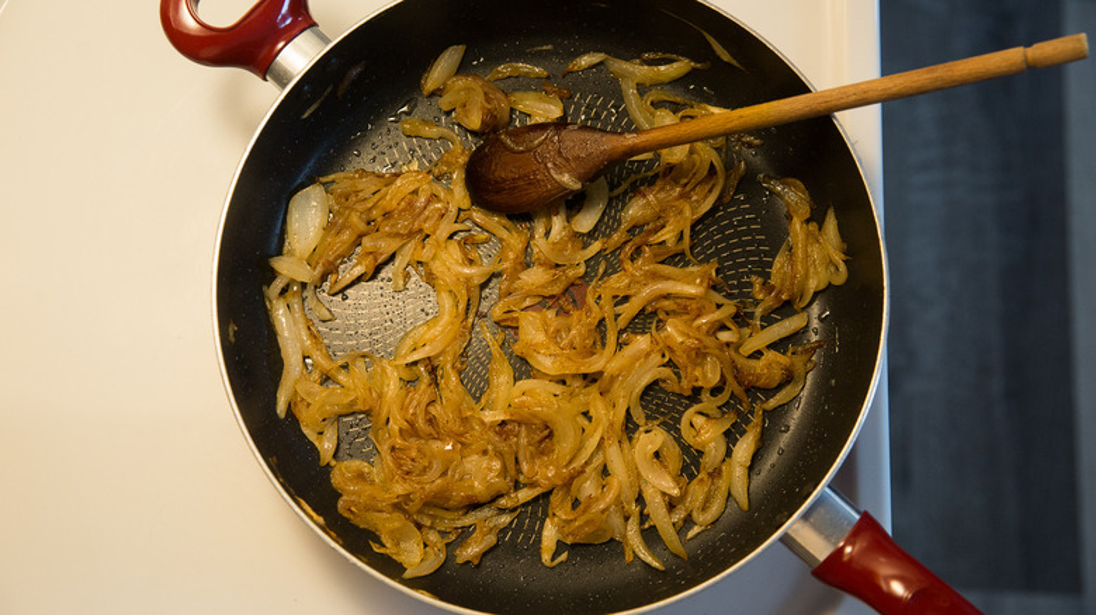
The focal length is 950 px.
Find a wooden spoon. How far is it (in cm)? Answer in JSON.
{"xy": [592, 152], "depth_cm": 43.0}
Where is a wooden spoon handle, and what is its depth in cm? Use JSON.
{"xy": [863, 93], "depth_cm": 38.1}
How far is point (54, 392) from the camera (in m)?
0.467
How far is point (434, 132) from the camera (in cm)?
47.8
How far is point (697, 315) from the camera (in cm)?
45.2
